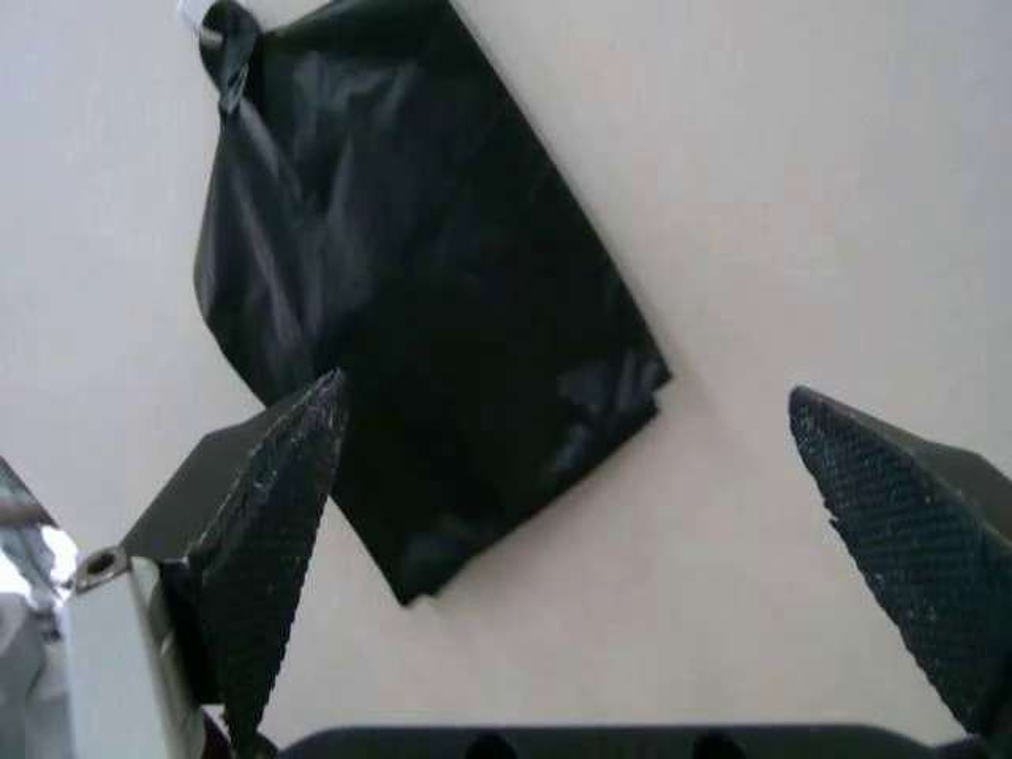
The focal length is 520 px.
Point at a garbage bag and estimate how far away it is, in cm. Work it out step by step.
Location: (396, 236)
Edges: (230, 359), (545, 154)
Apparent size = √((545 - 230)² + (359 - 154)²) = 376 px
Physical size ≈ 31.4 cm
Distance = focal length × physical size / apparent size = 520 × 31.4 / 376 = 43.4 cm
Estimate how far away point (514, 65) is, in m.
0.368
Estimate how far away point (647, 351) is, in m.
0.387
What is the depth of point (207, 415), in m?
0.553
